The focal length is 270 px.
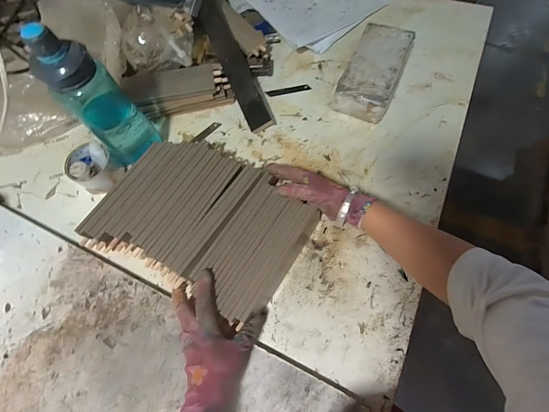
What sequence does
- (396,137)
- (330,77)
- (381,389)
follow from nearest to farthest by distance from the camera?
(381,389) → (396,137) → (330,77)

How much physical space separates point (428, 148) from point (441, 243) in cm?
25.4

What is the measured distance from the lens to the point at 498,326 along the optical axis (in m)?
0.257

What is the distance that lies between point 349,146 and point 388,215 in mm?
211

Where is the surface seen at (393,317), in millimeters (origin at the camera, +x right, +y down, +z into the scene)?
(185, 172, 419)

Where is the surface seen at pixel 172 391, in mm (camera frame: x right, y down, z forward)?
(-148, 269, 392)

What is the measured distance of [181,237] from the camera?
16.58 inches

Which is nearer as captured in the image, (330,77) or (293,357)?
(293,357)

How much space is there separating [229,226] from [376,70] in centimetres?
41.8

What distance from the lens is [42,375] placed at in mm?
415

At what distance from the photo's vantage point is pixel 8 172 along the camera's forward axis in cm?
56.1

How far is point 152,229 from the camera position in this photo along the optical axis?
1.415 feet

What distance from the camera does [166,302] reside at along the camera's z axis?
43.6 centimetres

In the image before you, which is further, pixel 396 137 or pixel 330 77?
pixel 330 77

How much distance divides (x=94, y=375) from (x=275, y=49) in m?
0.735

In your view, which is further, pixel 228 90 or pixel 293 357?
pixel 228 90

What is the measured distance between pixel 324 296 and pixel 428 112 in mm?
432

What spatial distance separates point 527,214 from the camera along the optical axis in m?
1.226

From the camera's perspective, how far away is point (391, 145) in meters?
0.531

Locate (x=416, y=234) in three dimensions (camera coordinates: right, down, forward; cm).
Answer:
(18.9, 3.8, 35.7)

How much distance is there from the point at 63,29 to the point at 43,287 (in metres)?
0.444

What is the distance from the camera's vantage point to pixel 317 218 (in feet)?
1.583

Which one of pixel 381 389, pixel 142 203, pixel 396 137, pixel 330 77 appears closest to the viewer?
pixel 381 389
